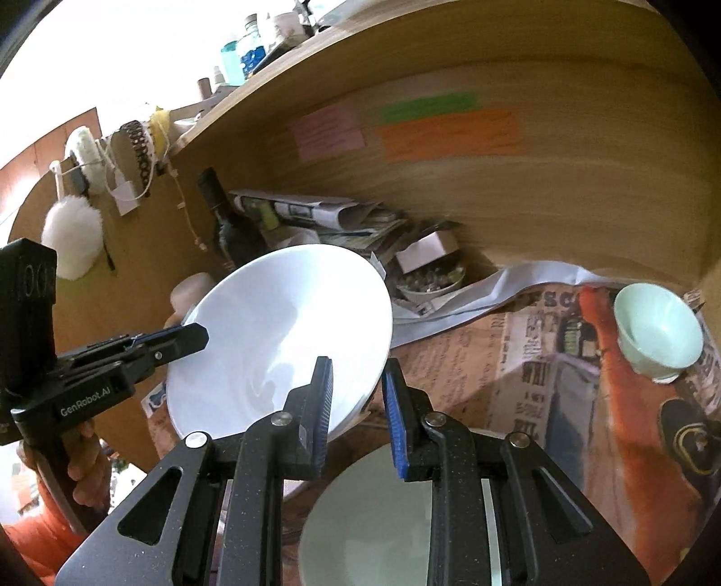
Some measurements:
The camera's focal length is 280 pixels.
pale green bowl pixel:
x=379, y=523
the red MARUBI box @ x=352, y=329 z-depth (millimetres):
no red MARUBI box in this image
